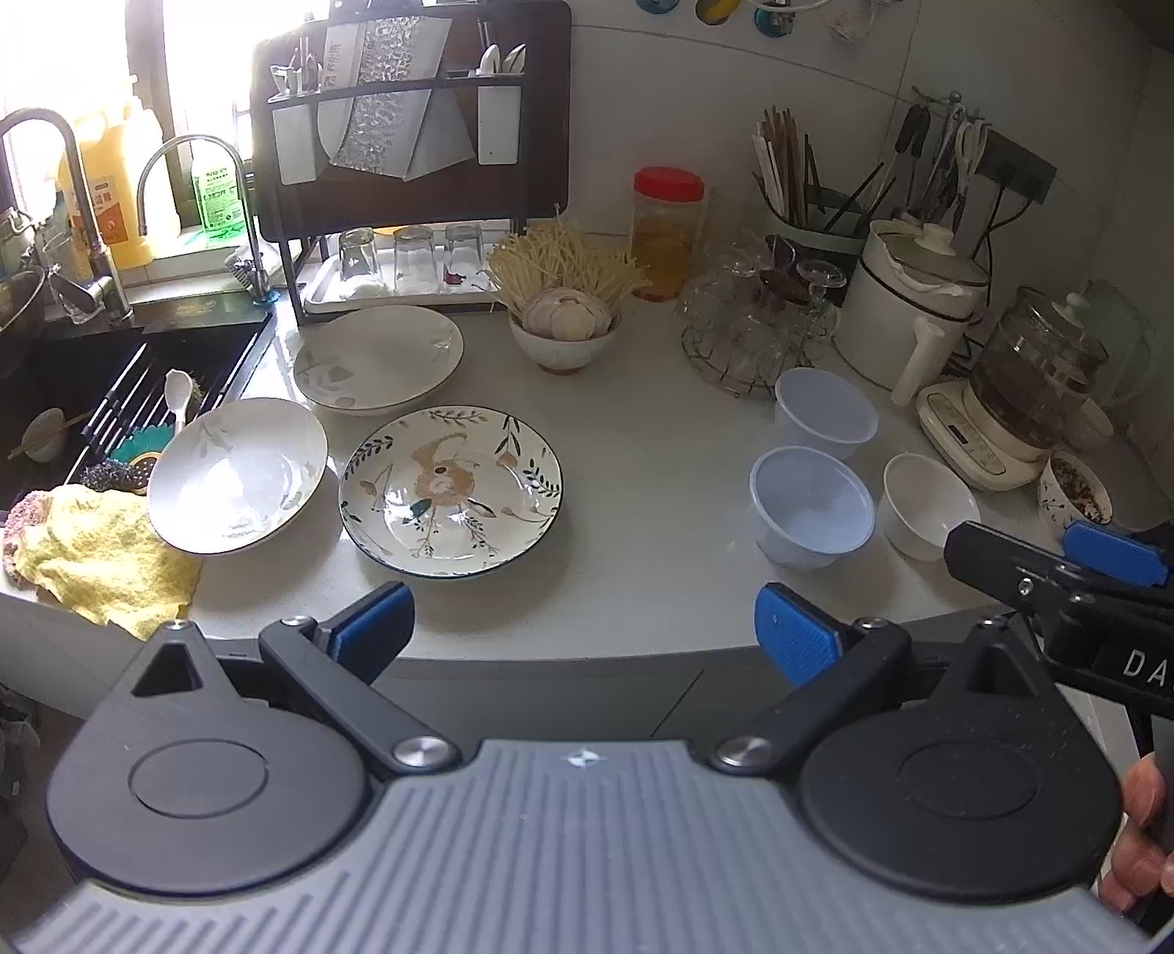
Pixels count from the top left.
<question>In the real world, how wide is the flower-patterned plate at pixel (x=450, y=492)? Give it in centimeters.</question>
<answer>18.4 cm</answer>
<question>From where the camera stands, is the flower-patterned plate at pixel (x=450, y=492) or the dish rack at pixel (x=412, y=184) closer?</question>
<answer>the flower-patterned plate</answer>
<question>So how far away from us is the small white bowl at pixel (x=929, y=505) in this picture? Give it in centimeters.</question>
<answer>49.6 cm</answer>
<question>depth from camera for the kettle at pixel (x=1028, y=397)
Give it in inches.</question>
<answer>19.4 in</answer>
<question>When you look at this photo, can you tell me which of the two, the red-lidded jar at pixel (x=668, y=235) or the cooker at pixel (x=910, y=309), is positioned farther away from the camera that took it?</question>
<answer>the red-lidded jar</answer>
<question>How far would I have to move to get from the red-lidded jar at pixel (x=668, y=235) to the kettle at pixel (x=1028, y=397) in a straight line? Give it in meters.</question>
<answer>0.502 m</answer>
